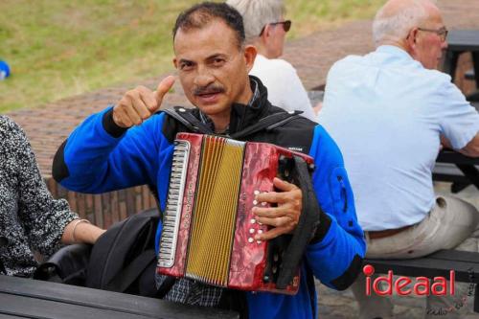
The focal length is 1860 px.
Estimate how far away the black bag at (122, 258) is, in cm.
612.1
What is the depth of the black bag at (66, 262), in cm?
625.5
